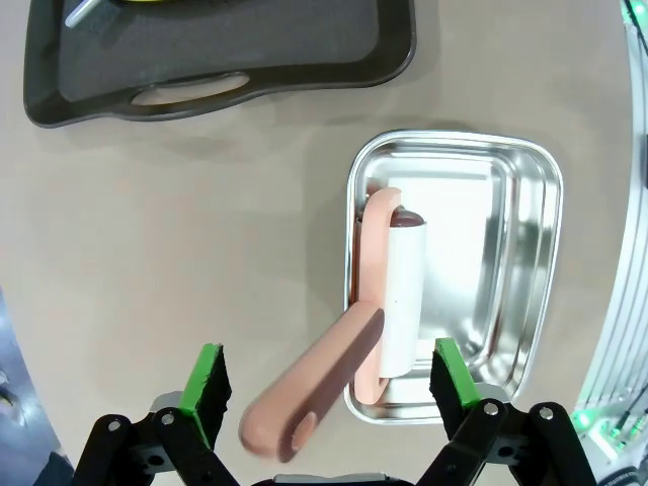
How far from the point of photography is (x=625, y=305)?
412 millimetres

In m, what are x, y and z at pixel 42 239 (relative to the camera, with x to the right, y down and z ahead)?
(-0.247, -0.008, 0.256)

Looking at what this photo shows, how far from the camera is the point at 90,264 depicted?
26.1cm

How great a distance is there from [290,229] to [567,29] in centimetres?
26.4

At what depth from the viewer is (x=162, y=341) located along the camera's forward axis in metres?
0.277

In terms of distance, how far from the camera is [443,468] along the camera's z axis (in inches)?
2.74

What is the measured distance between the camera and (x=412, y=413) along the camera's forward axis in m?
0.228

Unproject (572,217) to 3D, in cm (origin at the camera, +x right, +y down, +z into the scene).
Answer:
(19.3, -2.5, 23.9)

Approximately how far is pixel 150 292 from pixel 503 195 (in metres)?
0.272

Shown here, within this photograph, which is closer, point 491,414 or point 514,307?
point 491,414

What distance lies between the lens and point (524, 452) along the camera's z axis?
0.273 ft

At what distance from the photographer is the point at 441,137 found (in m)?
0.176

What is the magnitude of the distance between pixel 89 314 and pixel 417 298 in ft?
0.883

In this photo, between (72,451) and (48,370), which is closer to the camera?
(48,370)

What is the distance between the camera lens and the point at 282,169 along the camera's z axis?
23.8 centimetres

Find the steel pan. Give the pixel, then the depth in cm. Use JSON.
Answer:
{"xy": [507, 254], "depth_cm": 24.0}

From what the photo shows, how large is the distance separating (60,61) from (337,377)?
305mm

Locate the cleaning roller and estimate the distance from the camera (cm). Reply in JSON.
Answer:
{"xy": [406, 295], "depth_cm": 20.7}

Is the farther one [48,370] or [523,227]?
[48,370]
